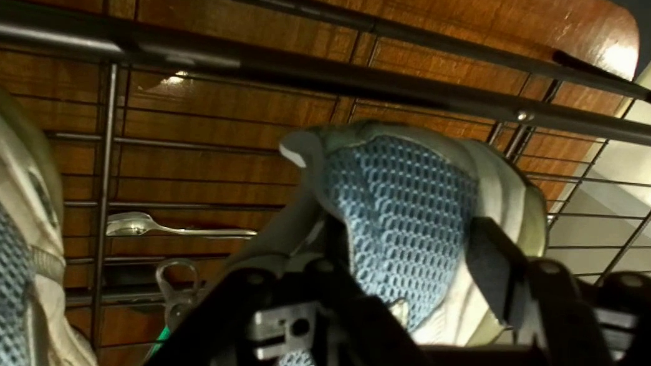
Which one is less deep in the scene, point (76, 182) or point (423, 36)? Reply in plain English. It looks like point (423, 36) is nearer.
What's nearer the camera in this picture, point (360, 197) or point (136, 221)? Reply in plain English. point (360, 197)
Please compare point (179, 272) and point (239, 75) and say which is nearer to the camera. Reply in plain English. The closer one is point (239, 75).
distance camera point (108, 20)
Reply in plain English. I'd say 147 millimeters.
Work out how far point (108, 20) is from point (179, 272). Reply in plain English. 518 millimeters or so.
